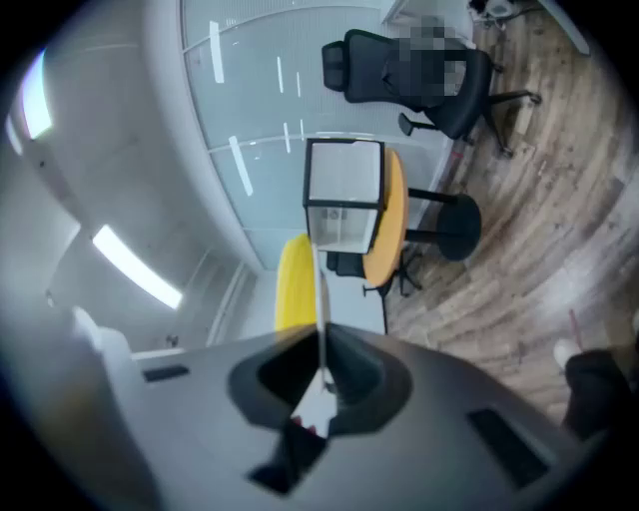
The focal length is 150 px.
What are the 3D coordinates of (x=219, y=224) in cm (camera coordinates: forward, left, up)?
(198.2, 153.8, 41.9)

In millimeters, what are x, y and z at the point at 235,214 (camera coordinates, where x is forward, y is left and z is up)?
(1809, 1152, 505)

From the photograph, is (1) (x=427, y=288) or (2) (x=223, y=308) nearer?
(1) (x=427, y=288)

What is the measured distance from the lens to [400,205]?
1.955 ft

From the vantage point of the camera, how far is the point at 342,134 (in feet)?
3.40

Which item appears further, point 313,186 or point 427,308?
point 427,308

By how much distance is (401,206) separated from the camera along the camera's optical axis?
590 millimetres

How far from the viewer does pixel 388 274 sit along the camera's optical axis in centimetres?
74.0

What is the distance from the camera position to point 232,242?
2.28 meters

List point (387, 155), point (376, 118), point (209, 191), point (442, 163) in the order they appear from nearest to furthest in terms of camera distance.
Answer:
1. point (387, 155)
2. point (376, 118)
3. point (442, 163)
4. point (209, 191)

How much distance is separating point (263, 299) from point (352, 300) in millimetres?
1633

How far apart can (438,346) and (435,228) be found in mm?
1109

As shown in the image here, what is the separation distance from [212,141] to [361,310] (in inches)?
117.61

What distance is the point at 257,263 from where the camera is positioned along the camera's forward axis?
2659 mm

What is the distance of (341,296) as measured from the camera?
2495mm

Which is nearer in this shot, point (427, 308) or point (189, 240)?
point (427, 308)

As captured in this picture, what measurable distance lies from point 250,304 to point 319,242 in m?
2.23

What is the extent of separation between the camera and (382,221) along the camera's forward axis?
0.85m

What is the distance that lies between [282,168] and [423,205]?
1.49 meters

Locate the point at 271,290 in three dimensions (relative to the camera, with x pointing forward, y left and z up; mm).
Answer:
(2727, 962, -743)

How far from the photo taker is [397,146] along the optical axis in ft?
3.45

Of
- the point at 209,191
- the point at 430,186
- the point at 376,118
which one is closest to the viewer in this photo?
the point at 376,118

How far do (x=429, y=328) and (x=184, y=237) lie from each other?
11.824 feet
